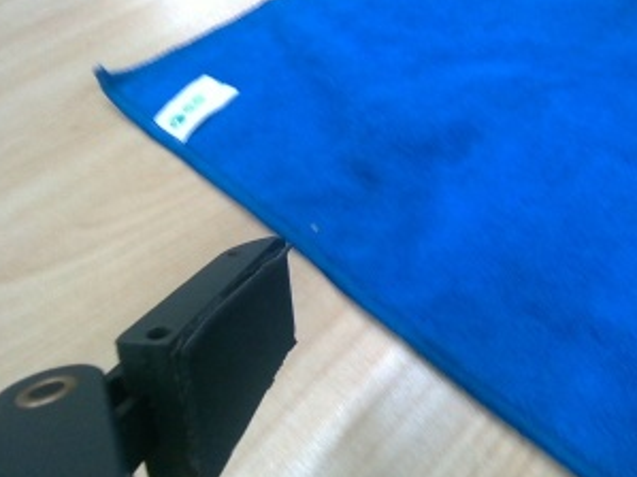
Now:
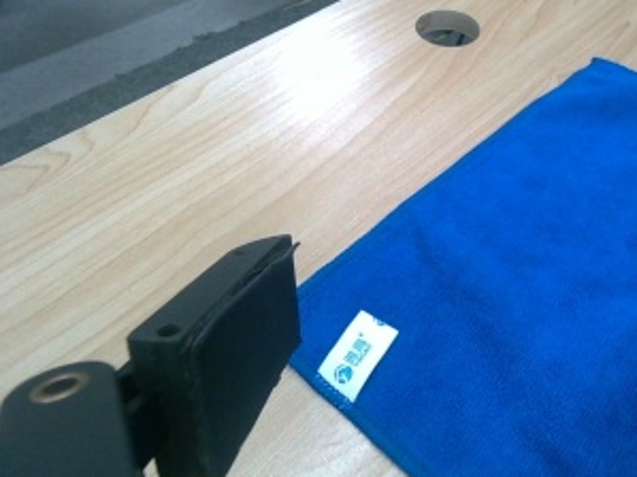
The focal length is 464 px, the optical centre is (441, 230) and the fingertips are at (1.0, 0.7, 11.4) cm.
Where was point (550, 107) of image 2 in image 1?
out of view
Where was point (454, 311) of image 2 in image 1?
[302, 78]
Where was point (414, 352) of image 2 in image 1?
[250, 104]
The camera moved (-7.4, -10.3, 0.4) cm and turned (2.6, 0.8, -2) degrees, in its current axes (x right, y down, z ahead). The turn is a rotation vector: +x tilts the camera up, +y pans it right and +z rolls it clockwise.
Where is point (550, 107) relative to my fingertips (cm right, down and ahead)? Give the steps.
Same point in image 1: out of view, so can't triangulate
Depth ≈ 30.3 cm
Right of the camera = (x - centre x) × depth / focal length = (550 - 441) × 30.3 / 464 = 7.1 cm
Down from the camera = (y - centre y) × depth / focal length = (107 - 230) × 30.3 / 464 = -8.0 cm
Offset = (right, down, depth) - fingertips = (7.1, -8.0, 30.3) - (1.0, 0.7, 11.4) = (6.1, -8.7, 18.9) cm
Between the fingers? no
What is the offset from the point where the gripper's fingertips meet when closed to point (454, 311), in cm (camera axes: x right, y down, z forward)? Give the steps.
Same point in image 1: (302, 78)
Lens distortion: small
With the camera's turn undone = (302, 78) rotated by (-2.6, -0.8, 2) degrees = (302, 96)
Disparity in y = 96 - 311 = -215 px
Pixels from centre = 96 - 230 = -134 px
Depth = (focal length × move down - pixels from centre × move ahead) / disparity = (464 × (-10.3) - (-134) × 0.4) / (-215) = (-4779.2 - (-53.6)) / (-215) = -4725.6 / (-215) = 22.0 cm
Right of the camera = (x - centre x) × depth / focal length = (454 - 441) × 22.0 / 464 = 0.6 cm
Down from the camera = (y - centre y) × depth / focal length = (311 - 230) × 22.0 / 464 = 3.8 cm
Offset = (right, down, depth) - fingertips = (0.6, 3.8, 22.0) - (1.0, 0.7, 11.4) = (-0.4, 3.1, 10.6) cm
Between the fingers? no
